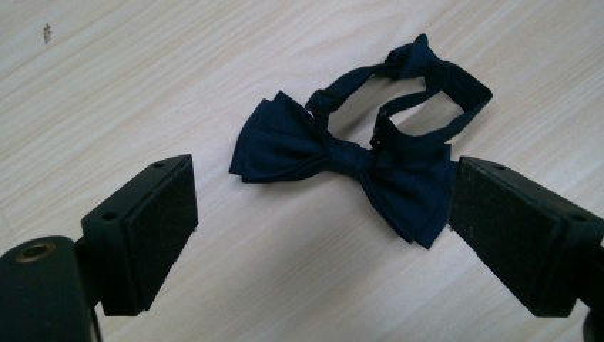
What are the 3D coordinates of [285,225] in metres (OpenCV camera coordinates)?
(-0.009, 0.030, 0.169)

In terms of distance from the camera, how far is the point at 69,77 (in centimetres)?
20.1

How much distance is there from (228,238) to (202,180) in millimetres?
37

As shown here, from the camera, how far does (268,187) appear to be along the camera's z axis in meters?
0.17

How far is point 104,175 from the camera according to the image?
0.18m

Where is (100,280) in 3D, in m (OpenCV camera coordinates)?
(-0.044, 0.023, 0.066)

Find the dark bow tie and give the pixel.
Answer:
(349,151)

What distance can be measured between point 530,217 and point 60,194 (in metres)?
0.23

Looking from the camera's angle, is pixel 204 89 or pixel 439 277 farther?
pixel 204 89

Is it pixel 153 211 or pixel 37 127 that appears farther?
pixel 37 127

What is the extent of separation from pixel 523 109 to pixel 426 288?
0.11 meters

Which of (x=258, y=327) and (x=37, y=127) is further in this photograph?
(x=37, y=127)

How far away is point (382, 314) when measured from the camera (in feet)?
0.51

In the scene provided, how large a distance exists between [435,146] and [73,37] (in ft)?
0.79

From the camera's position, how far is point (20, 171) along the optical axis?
0.19 m

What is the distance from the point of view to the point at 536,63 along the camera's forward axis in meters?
0.17

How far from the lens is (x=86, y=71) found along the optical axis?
0.657 ft

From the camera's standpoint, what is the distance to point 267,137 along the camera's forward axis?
0.17m
